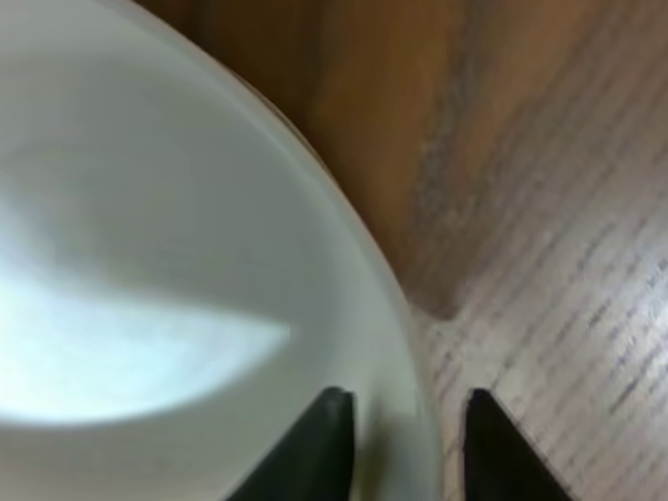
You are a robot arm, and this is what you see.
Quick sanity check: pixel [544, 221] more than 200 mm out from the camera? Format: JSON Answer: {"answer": false}
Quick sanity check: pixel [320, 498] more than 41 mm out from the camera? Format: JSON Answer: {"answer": true}
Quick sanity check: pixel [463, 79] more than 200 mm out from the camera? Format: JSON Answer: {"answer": false}
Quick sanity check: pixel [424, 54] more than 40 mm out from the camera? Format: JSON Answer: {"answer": true}
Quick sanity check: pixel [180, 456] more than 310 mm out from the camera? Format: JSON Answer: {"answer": false}
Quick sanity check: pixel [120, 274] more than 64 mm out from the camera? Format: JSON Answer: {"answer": true}
